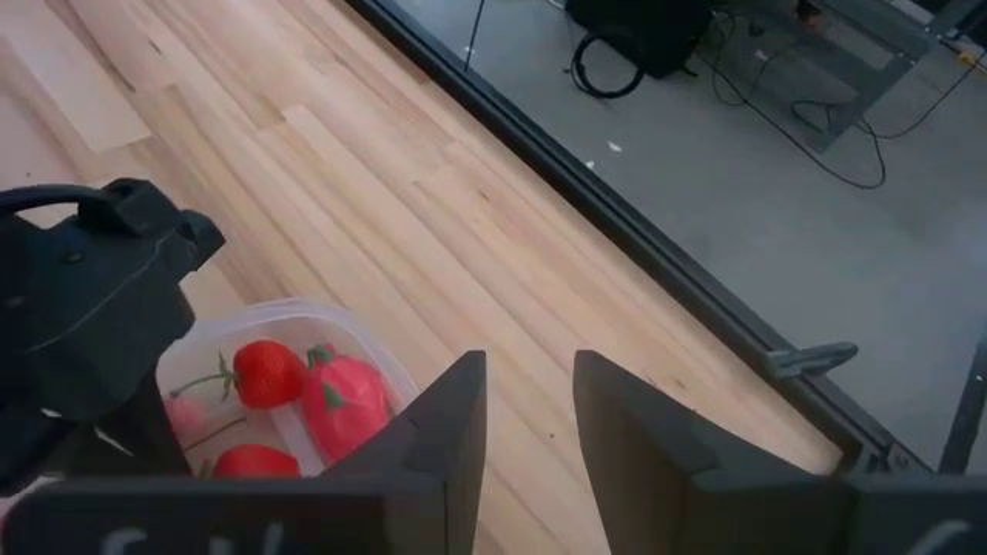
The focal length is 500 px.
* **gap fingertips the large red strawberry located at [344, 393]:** 18 centimeters
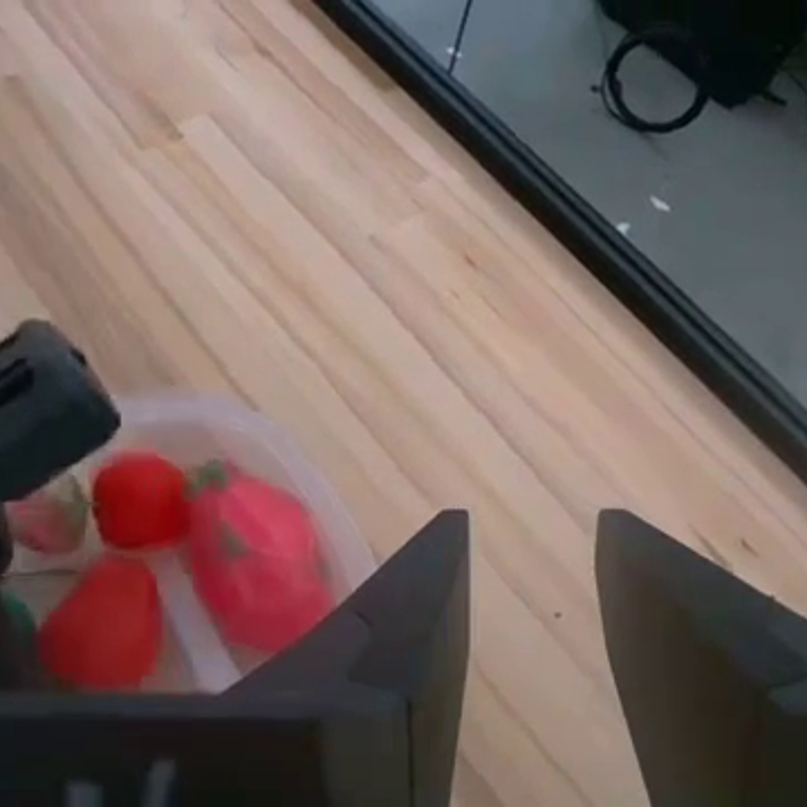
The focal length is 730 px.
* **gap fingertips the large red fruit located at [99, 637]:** 20 centimeters
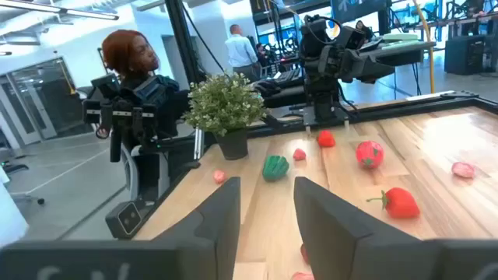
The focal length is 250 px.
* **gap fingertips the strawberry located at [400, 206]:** 30 centimeters
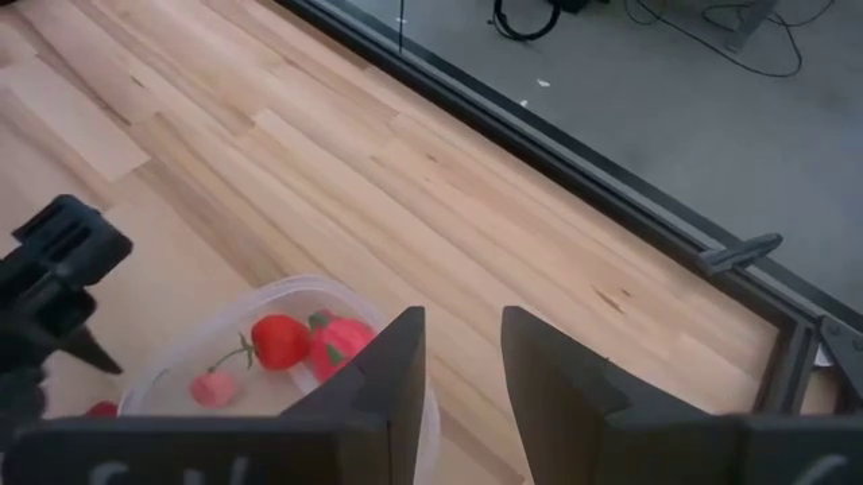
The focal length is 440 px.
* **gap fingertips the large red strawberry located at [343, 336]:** 20 centimeters
